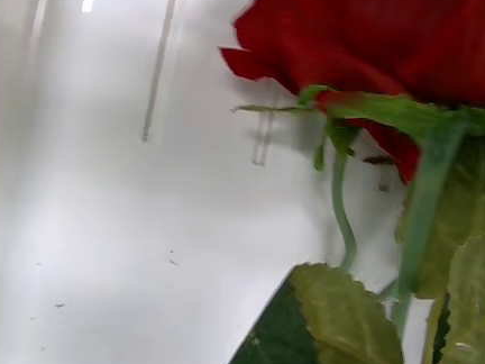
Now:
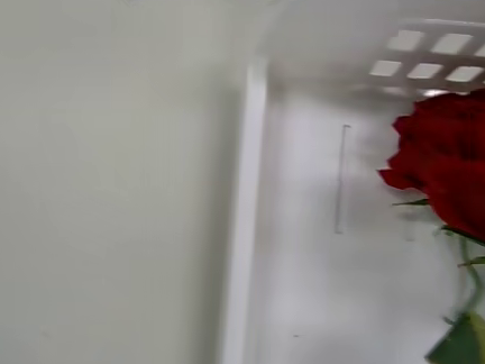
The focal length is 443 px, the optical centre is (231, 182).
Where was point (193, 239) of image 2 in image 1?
out of view
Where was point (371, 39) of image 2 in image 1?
out of view
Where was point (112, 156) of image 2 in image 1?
out of view
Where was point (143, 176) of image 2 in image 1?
out of view
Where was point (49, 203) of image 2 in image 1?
out of view
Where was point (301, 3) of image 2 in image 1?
out of view
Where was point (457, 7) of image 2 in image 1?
out of view
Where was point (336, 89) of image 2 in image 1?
out of view
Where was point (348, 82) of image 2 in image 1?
out of view
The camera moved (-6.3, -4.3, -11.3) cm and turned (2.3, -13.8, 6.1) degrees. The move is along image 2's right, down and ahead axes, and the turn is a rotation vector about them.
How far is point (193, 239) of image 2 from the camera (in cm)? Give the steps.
Same point in image 1: out of view, so can't triangulate
Depth by eye ≈ 31.4 cm
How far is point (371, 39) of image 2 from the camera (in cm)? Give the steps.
Same point in image 1: out of view, so can't triangulate
Depth by eye ≈ 24.2 cm
